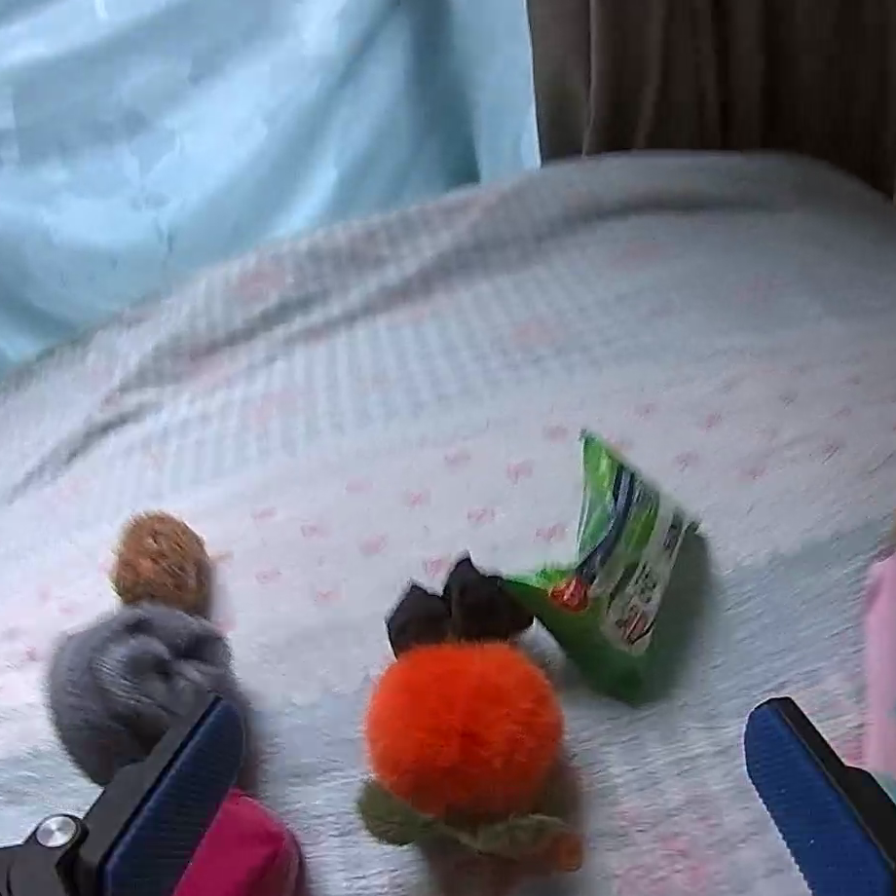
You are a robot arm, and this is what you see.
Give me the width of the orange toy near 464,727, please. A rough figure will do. Around 68mm
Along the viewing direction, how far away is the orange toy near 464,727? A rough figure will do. Around 191mm
